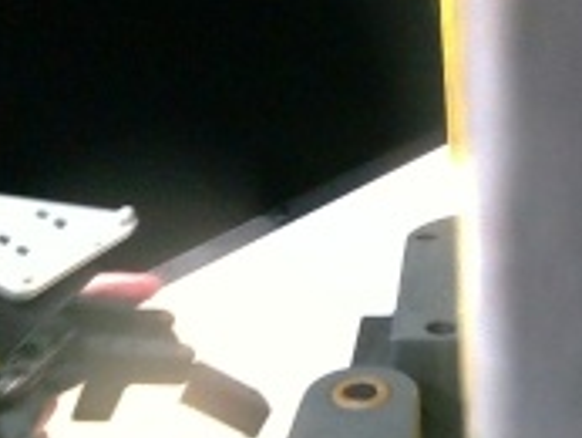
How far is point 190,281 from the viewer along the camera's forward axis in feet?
1.874

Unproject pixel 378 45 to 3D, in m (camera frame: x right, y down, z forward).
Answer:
(0.093, -0.180, 0.762)

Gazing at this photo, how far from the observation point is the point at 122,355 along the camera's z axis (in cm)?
32.3

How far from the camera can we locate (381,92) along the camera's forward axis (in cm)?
78.4

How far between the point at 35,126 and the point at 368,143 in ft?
1.045

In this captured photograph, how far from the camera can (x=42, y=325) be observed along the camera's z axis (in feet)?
1.033

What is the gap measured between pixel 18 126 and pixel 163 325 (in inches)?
14.88

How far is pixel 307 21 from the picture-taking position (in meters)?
0.726

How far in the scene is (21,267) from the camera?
0.873 ft

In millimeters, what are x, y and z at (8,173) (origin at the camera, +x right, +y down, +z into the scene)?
(-228, -38, 679)

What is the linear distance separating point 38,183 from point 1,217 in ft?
1.411

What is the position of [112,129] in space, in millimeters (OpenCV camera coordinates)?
(-150, -78, 698)

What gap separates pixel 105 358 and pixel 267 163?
18.19 inches

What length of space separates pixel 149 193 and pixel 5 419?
460 millimetres

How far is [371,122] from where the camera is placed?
0.792 m

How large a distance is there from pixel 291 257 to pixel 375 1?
0.323m

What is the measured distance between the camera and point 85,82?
674mm

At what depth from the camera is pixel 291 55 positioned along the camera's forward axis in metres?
0.733
